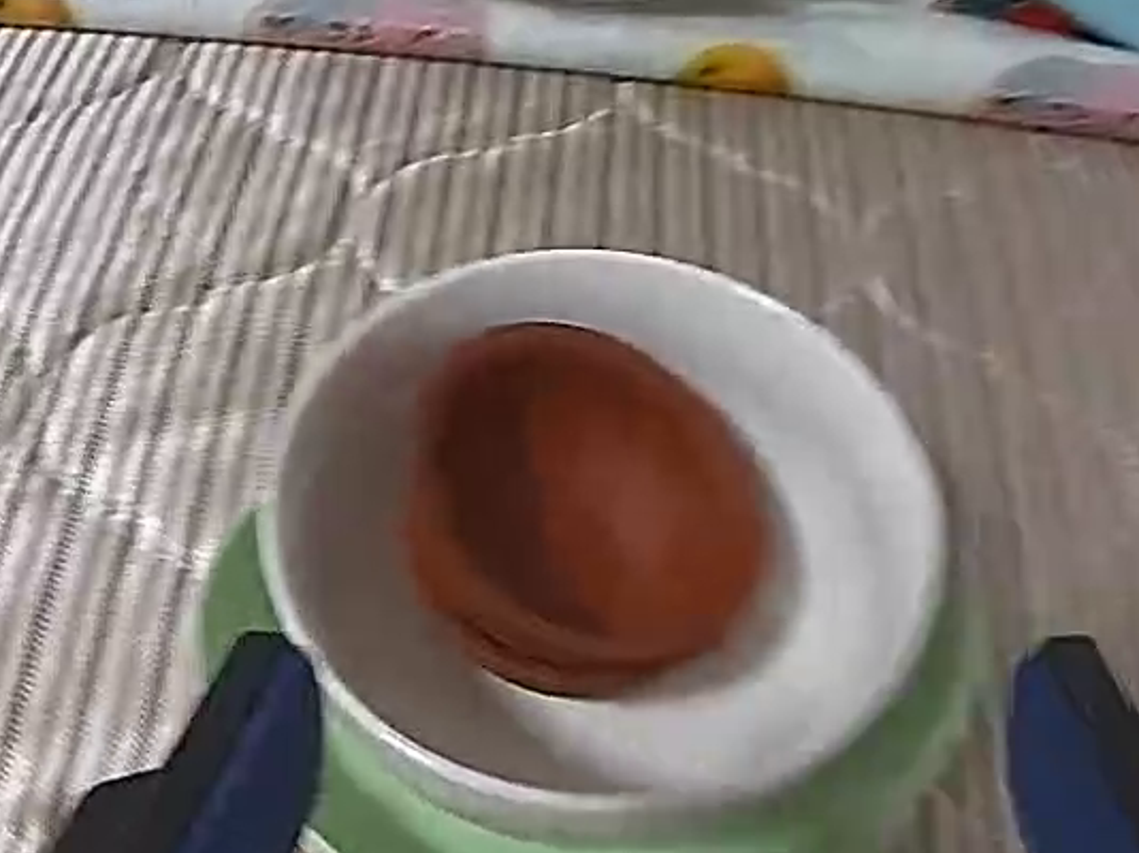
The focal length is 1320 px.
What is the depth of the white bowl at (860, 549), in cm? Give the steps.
Actual size ≈ 12.3 cm
Opposite edges: (265, 543), (943, 543)
Size in pixels = 943 - 265 = 678 px
Depth = focal length × actual size / size in pixels = 1320 × 12.3 / 678 = 23.9 cm
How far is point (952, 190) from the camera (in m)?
0.425
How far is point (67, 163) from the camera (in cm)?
37.5
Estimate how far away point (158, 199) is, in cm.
37.1
